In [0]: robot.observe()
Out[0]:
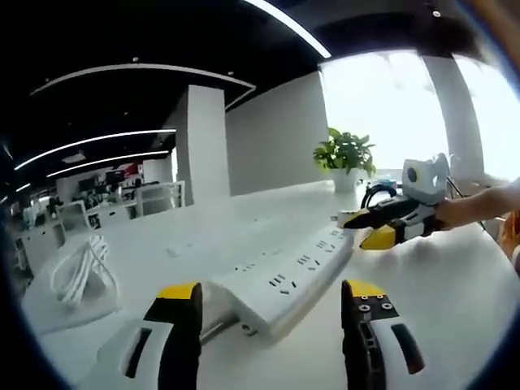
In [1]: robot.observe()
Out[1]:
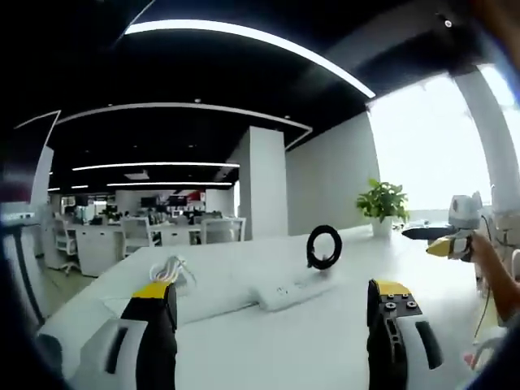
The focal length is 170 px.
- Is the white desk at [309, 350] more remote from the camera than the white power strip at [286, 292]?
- no
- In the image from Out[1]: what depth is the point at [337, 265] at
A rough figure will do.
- Roughly 49 cm.
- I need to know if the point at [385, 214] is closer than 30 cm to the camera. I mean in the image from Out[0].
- yes
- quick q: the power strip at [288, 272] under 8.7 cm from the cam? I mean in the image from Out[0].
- no
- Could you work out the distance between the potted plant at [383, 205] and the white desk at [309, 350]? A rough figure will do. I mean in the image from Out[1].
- It's about 92 cm.
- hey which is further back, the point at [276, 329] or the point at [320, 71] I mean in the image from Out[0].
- The point at [320, 71] is more distant.
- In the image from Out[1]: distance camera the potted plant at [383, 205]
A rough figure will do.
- I'd estimate 82 cm.
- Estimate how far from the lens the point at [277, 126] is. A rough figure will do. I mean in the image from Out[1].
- Approximately 309 cm.
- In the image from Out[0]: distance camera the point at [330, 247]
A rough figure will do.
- It's about 20 cm away.
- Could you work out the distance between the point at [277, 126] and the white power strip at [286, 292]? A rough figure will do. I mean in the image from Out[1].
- The distance is about 327 cm.
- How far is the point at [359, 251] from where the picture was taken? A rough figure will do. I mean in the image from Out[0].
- 23 cm or so.
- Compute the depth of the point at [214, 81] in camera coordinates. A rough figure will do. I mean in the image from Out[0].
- Its depth is about 238 cm.
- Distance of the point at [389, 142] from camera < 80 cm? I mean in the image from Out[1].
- no
